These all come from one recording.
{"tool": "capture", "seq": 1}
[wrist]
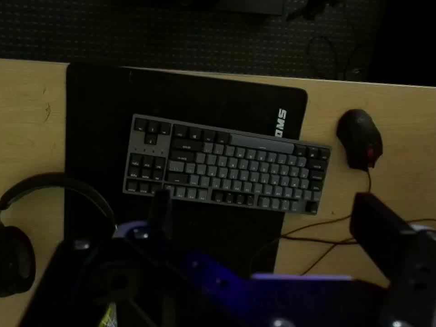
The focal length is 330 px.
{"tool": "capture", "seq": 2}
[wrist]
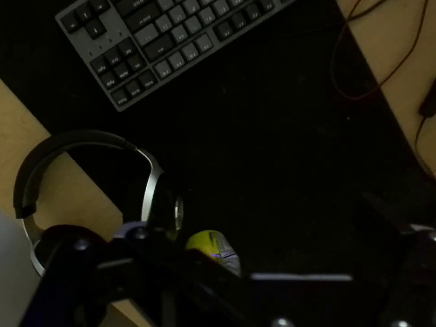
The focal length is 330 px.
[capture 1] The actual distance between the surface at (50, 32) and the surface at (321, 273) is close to 1.28m.
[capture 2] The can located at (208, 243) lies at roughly 0.47m from the camera.
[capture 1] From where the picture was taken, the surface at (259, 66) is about 1.46m away.
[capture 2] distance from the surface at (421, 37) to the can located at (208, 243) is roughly 0.40m
